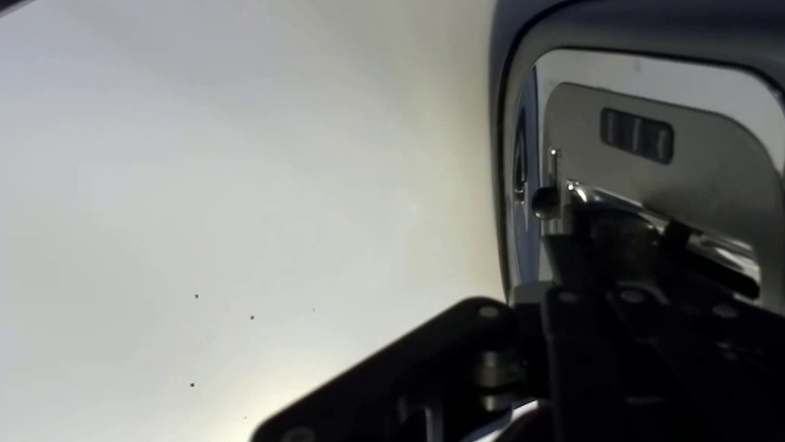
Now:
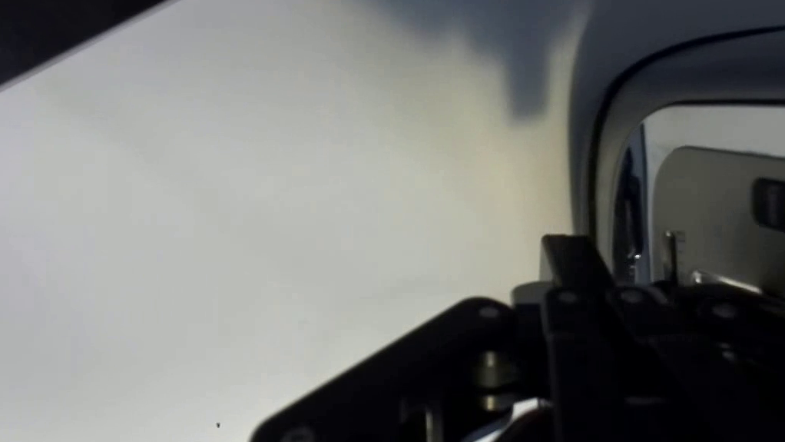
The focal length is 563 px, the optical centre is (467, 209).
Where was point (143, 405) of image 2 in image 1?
[135, 279]
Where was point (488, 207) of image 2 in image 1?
[420, 128]
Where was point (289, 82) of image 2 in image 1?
[251, 16]
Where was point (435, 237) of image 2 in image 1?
[375, 152]
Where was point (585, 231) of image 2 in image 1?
[495, 151]
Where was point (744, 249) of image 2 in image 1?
[595, 161]
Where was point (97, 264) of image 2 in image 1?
[92, 163]
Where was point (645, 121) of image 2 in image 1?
[538, 61]
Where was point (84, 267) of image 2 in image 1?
[82, 166]
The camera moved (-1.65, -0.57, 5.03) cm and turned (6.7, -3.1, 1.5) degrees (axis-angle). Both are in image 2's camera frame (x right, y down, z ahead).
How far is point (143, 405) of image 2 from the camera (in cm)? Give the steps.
Same point in image 1: (135, 279)
Lens distortion: small
With the camera's turn undone = (135, 279) rotated by (-6.7, 3.1, -1.5) degrees = (171, 352)
Shift in y = 352 - 405 = -53 px
Pixels from centre = 352 - 209 = 143 px
Depth = (focal length · move down - pixels from centre · move ahead) / shift = (563 · (-0.57) - 143 · 5.03) / (-53) = (-320.91 - 719.29) / (-53) = -1040.2 / (-53) = 19.6 cm
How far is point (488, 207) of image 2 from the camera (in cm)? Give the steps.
Same point in image 1: (420, 128)
Lens distortion: small
With the camera's turn undone = (420, 128) rotated by (-6.7, 3.1, -1.5) degrees = (450, 195)
Shift in x = 450 - 488 = -38 px
Pixels from centre = 450 - 467 = -17 px
Depth = (focal length · move right - pixels from centre · move ahead) / shift = (563 · (-1.65) - (-17) · 5.03) / (-38) = (-928.95 - (-85.51)) / (-38) = -843.44 / (-38) = 22.2 cm
